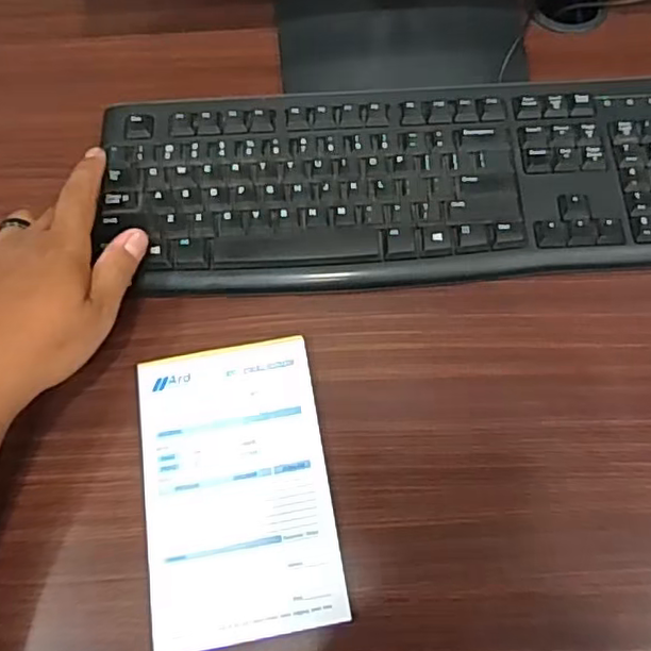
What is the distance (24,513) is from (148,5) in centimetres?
40.3

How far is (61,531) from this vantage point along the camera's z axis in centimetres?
38.2

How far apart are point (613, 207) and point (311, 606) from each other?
31.3 cm

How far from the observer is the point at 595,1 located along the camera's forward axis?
0.52m

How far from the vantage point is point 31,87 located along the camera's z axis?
1.685ft

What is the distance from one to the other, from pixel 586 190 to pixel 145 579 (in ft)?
1.21

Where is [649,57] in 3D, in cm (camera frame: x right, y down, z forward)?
(25.3, -20.9, 49.6)

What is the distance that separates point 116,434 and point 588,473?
0.938ft

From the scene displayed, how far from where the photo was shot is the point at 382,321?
0.42 meters

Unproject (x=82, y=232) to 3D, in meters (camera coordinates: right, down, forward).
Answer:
(-0.146, -0.056, 0.391)

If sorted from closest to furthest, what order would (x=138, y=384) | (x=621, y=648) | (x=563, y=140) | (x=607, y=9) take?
(x=621, y=648), (x=138, y=384), (x=563, y=140), (x=607, y=9)

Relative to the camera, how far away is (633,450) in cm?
38.4

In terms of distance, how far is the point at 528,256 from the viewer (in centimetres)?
42.2

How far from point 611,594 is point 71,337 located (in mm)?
330

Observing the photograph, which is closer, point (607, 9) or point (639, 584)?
point (639, 584)

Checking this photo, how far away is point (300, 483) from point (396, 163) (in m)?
0.22

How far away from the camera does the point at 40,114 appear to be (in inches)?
19.88

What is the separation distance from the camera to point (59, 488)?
0.39 m

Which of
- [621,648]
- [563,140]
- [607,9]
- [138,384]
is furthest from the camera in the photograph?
[607,9]

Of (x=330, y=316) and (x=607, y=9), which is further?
(x=607, y=9)

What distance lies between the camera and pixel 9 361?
1.109 feet

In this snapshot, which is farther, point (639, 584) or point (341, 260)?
point (341, 260)

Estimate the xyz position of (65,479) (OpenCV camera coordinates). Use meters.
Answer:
(-0.156, 0.092, 0.393)
